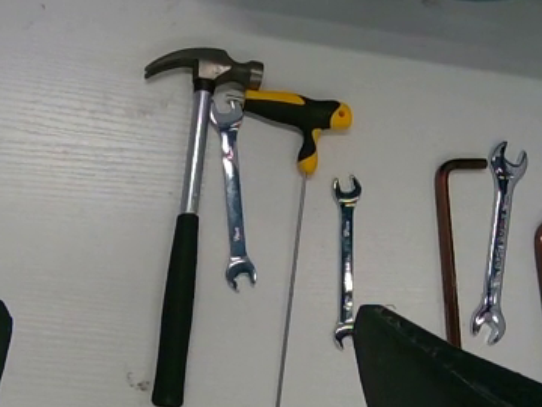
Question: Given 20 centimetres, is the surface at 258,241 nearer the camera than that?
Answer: Nope.

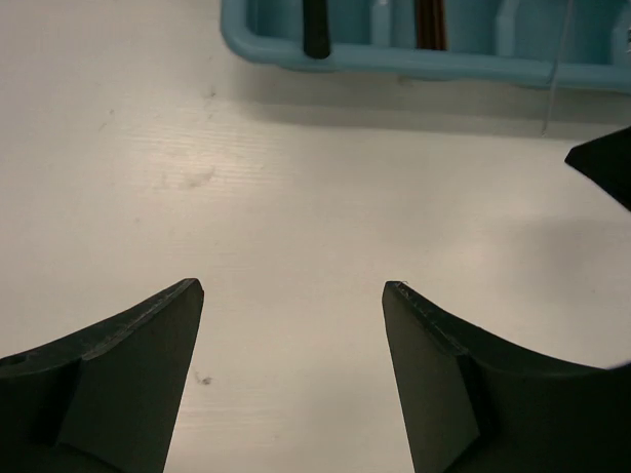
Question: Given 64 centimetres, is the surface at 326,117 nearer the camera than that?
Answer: Yep.

